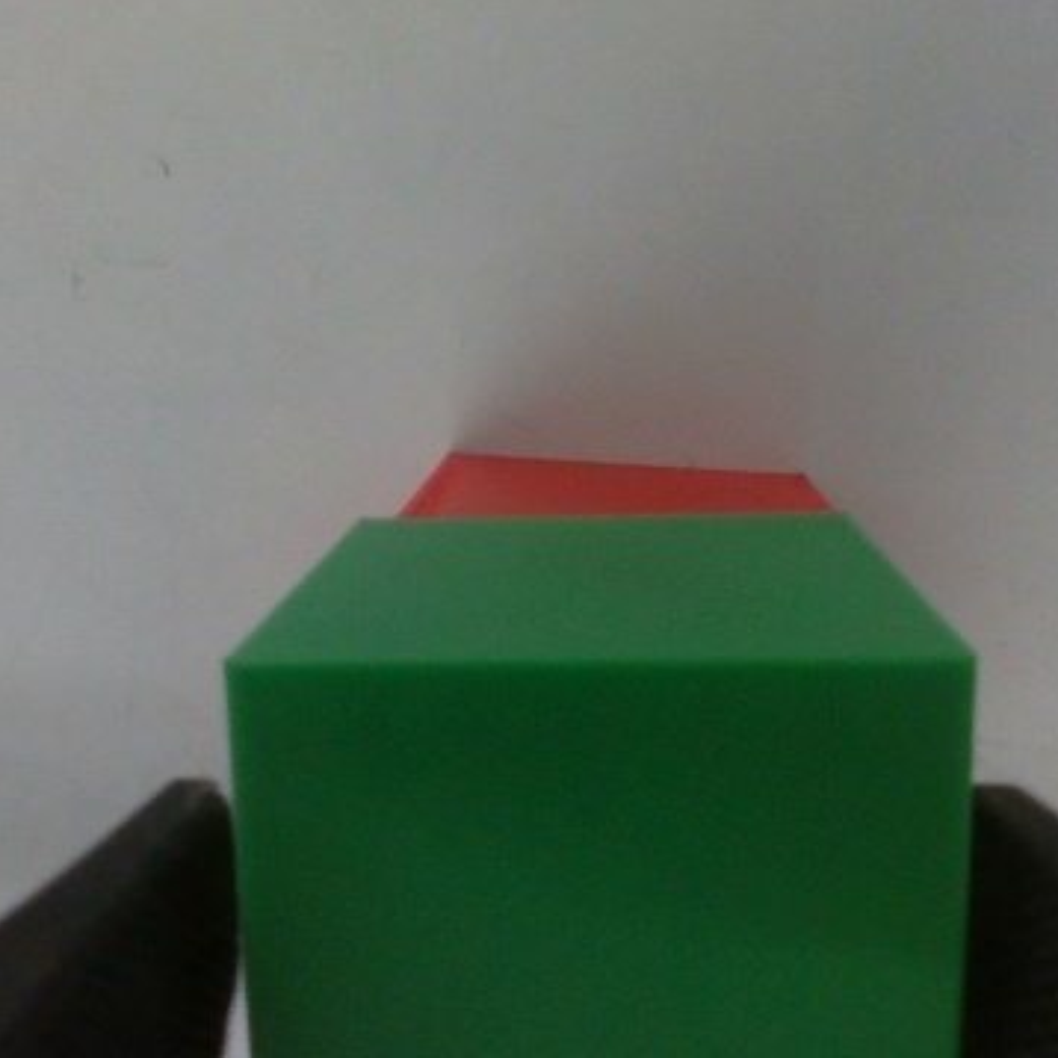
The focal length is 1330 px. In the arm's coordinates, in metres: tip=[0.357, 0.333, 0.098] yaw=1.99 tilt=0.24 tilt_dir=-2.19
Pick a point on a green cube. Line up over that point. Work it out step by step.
Green cube: at (601, 808)
Where the gripper would land: (585, 880)
Offset right in the image: about 0.003 m
Offset up in the image: about 0.013 m
Image right, in the arm's axes = (cos(yaw), sin(yaw)) = (cos(1.99), sin(1.99)) = (-0.407, 0.913)
Image up, in the arm's axes = (-sin(yaw), cos(yaw)) = (-0.913, -0.407)
Move = offset right * image right + offset up * image up = 0.003 * (-0.407, 0.913) + 0.013 * (-0.913, -0.407) = (-0.013, -0.003) m
Goal = tip + move = (0.357, 0.333) + (-0.013, -0.003) = (0.344, 0.330) m
Length of the move = sqrt((-0.013)^2 + (-0.003)^2) = 0.013 m
Already lined up (within 0.02 m)? 0.013 < 0.02, so yes
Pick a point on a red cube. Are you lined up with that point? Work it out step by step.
Red cube: at (616, 489)
Where the gripper would land: (585, 880)
Offset right in the image: about -0.001 m
Offset up in the image: about 0.027 m
Image right, in the arm's axes = (cos(yaw), sin(yaw)) = (cos(1.99), sin(1.99)) = (-0.407, 0.913)
Image up, in the arm's axes = (-sin(yaw), cos(yaw)) = (-0.913, -0.407)
Move = offset right * image right + offset up * image up = -0.001 * (-0.407, 0.913) + 0.027 * (-0.913, -0.407) = (-0.024, -0.012) m
Goal = tip + move = (0.357, 0.333) + (-0.024, -0.012) = (0.333, 0.321) m
Length of the move = sqrt((-0.024)^2 + (-0.012)^2) = 0.027 m
Lined up (within 0.02 m)? 0.027 >= 0.02, so no
